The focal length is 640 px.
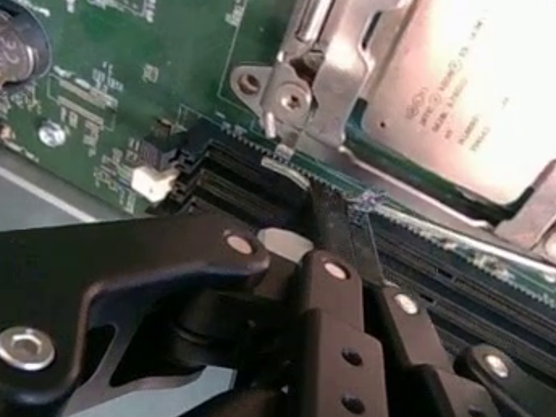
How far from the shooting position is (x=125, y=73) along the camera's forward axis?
0.560ft

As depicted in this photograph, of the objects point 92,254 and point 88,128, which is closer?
point 92,254

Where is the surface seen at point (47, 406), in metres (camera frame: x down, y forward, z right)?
(0.021, 0.067, -0.025)

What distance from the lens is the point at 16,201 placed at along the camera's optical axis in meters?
0.195

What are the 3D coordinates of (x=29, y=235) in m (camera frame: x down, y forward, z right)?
(0.004, 0.089, -0.035)

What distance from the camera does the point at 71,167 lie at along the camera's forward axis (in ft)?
0.650

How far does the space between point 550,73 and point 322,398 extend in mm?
81

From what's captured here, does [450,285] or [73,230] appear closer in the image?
[73,230]

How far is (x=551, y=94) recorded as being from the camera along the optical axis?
0.124 m

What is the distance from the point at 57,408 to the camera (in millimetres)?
68

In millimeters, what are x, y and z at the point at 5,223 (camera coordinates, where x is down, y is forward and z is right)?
(5, 188, -80)

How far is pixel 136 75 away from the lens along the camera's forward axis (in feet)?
0.556

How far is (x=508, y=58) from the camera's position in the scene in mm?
123

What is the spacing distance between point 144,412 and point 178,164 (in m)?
0.064

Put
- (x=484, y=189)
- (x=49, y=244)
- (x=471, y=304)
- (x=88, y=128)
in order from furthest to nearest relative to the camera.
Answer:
(x=88, y=128)
(x=471, y=304)
(x=484, y=189)
(x=49, y=244)

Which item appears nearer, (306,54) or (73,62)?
(306,54)

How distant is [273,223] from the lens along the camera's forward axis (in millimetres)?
170

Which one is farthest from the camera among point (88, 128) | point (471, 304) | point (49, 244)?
point (88, 128)

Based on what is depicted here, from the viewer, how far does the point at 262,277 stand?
113 millimetres

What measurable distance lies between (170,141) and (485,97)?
0.074m

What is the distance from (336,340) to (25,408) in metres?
0.044
